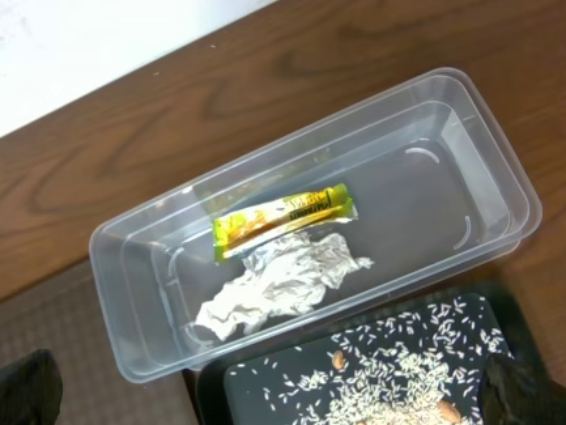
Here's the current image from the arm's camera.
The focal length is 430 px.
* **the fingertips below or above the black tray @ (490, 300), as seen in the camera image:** below
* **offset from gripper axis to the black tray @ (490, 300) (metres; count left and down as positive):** [-0.189, 0.127]
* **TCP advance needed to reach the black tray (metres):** 0.229
